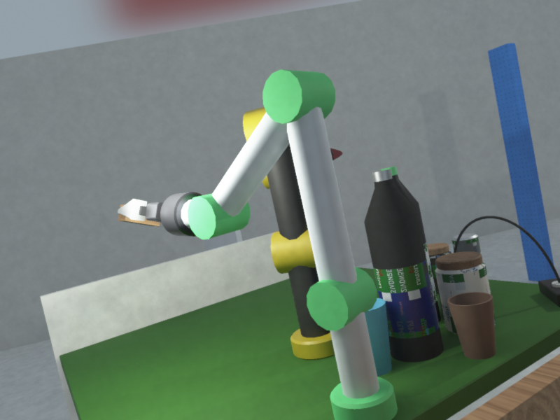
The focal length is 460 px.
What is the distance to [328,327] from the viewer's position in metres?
0.585

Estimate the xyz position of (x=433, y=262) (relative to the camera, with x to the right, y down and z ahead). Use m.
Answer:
(0.353, 0.120, 1.055)

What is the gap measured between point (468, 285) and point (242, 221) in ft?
1.317

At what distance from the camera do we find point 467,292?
746 mm

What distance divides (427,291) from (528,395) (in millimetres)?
398

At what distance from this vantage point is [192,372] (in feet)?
2.947

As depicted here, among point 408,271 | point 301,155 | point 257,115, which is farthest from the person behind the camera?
point 257,115

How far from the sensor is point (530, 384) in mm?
358

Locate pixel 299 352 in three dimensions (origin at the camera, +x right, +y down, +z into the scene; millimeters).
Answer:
(37, 261, 841)

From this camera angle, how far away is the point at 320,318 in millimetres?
591

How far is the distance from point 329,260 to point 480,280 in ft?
1.144

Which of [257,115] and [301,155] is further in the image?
[257,115]

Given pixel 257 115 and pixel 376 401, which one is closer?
pixel 376 401

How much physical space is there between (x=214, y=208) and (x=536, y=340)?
545 millimetres

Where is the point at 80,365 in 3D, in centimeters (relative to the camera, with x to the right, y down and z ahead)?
(-47.5, 36.9, 109.3)

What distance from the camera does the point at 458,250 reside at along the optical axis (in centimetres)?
97.3

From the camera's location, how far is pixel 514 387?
1.179ft

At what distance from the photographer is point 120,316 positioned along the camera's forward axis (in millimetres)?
1292

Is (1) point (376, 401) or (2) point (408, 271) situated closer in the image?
(1) point (376, 401)

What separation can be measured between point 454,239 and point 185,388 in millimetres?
619

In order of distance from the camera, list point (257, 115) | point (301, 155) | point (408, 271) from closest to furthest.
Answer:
point (301, 155), point (408, 271), point (257, 115)

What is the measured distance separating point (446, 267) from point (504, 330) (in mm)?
144

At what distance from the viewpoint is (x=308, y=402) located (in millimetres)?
679
